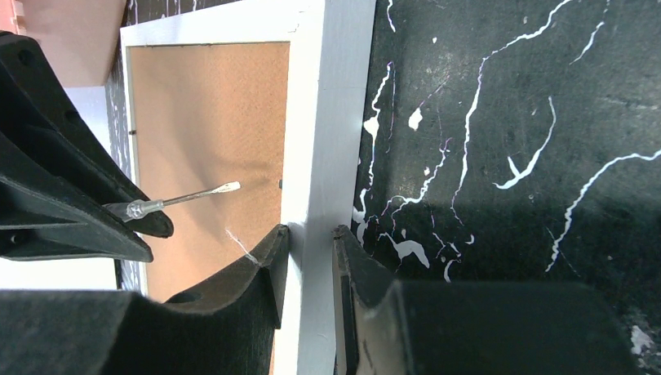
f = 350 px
pixel (145, 230) camera range ... 20.1 cm.
more remote of pixel (649, 94) and pixel (68, 42) ... Pixel (68, 42).
pixel (98, 158) camera distance ... 19.0 cm.
nearer of pixel (628, 178) and pixel (263, 171) ... Pixel (628, 178).
pixel (600, 303) camera depth ... 3.3 cm.
pixel (145, 230) to pixel (98, 158) straight line ... 4.6 cm.
